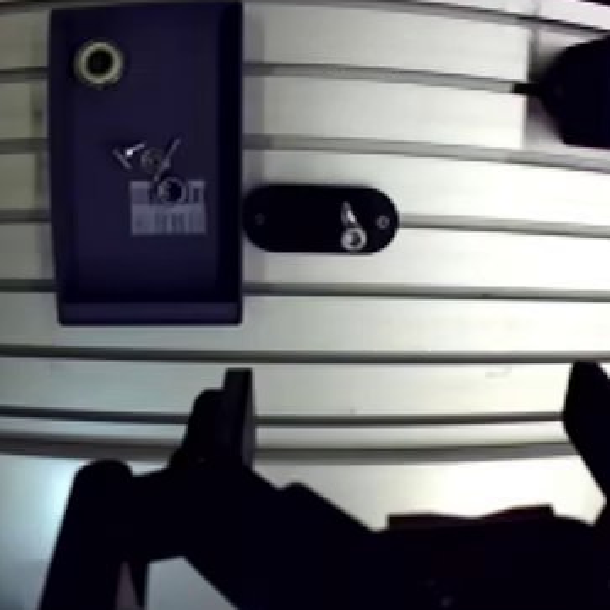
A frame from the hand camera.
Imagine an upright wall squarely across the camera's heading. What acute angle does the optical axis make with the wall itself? Approx. 15°
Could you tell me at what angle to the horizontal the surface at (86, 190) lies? Approx. 3°
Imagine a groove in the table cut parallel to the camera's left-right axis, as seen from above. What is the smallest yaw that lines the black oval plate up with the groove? Approx. 1°
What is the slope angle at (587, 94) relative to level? Approx. 84°
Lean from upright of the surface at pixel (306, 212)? Approx. 73°
